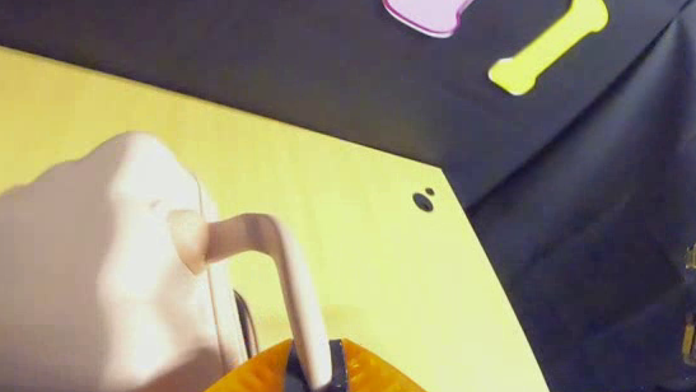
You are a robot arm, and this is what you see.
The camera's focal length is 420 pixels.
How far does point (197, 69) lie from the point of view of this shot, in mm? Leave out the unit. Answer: 559
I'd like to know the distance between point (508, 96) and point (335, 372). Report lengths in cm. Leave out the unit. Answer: 77.3
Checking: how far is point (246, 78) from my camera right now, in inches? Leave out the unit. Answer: 23.3
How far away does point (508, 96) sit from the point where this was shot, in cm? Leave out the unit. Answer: 75.3
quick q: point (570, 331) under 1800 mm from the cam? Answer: yes
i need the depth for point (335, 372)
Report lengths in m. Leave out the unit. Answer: 0.112
